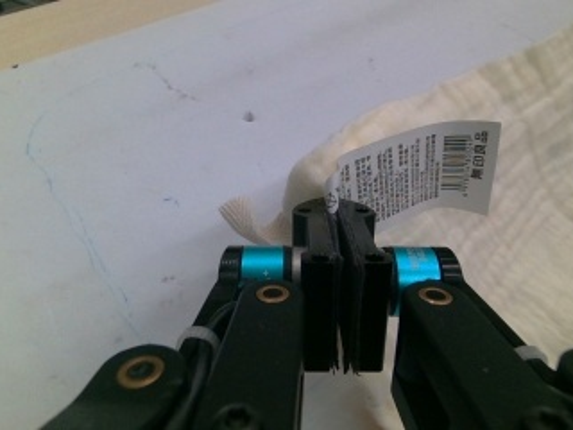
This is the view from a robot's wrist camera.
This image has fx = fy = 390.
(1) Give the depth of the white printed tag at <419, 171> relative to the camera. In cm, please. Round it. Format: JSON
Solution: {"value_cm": 14}
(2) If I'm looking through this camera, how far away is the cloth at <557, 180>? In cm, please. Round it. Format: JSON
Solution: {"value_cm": 19}
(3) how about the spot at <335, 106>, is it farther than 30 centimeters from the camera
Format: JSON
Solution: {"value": false}
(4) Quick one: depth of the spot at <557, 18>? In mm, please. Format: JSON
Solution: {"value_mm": 266}
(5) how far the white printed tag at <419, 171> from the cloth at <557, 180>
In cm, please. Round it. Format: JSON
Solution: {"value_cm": 10}
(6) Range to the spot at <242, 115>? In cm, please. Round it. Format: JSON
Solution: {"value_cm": 19}
